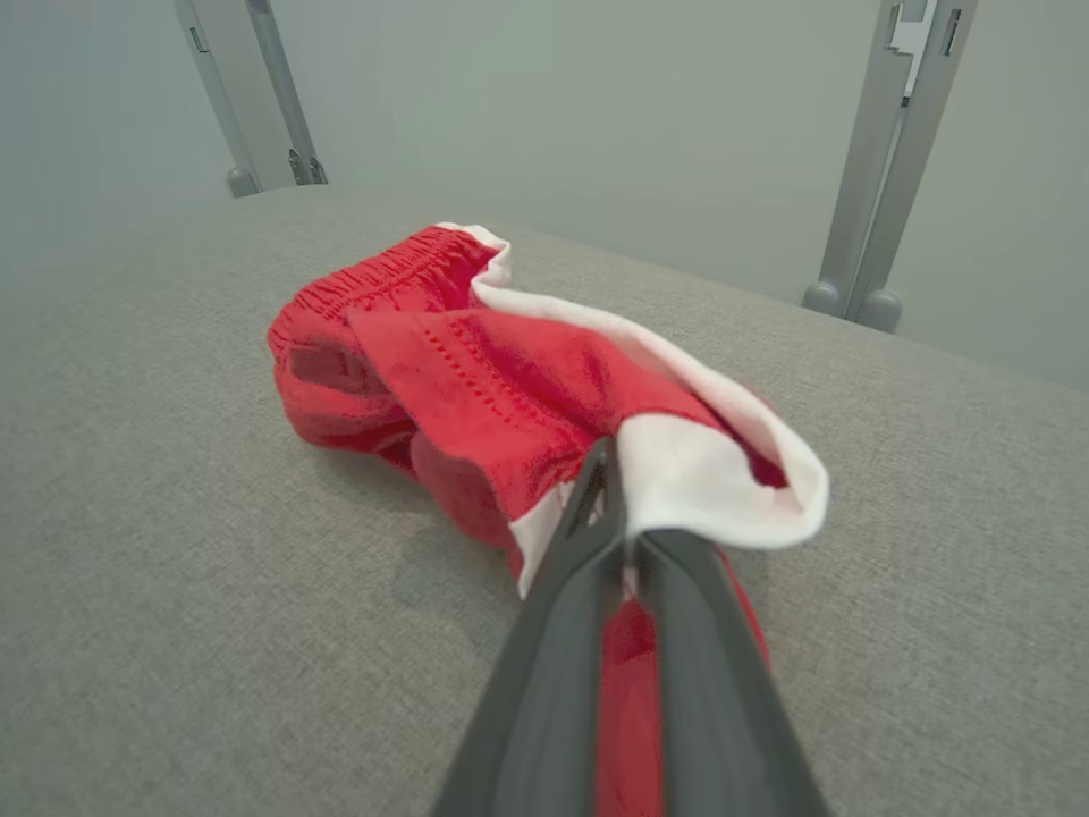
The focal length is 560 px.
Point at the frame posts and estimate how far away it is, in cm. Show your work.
Pixel: (881, 170)
Endpoints: (850, 144), (924, 163)
Apparent span = √((924 - 850)² + (163 - 144)²) = 76 px
Real span ≈ 7.3 cm
Depth = focal length × real span / apparent span = 560 × 7.3 / 76 = 53.8 cm
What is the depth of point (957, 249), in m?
0.556
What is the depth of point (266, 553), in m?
0.202
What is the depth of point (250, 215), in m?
0.480
